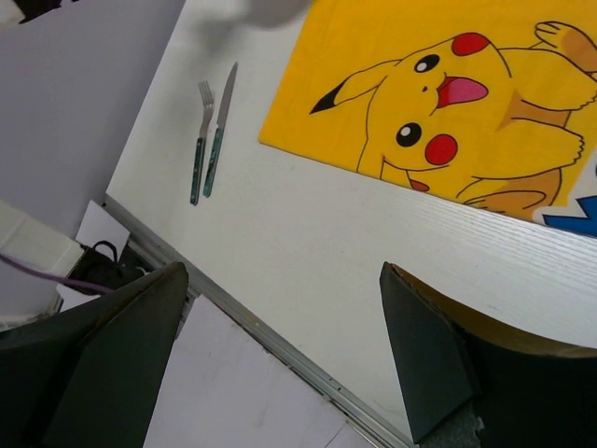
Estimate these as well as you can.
(1) Let me know the depth of the surface at 189,370. Tell me briefly.
Solution: The camera is 54.6cm from the surface at 189,370.
(2) Guess how far the surface at 372,25 is from the lens. Tell me briefly.
Solution: It's about 47.5cm away.
(3) Next, the distance between the surface at 150,371 and the surface at 189,370. Tell me briefly.
Solution: About 47.9cm.
(4) Can you estimate how far the surface at 91,81 is from the surface at 538,246? Tell me briefly.
Solution: Best guess: 81.7cm.
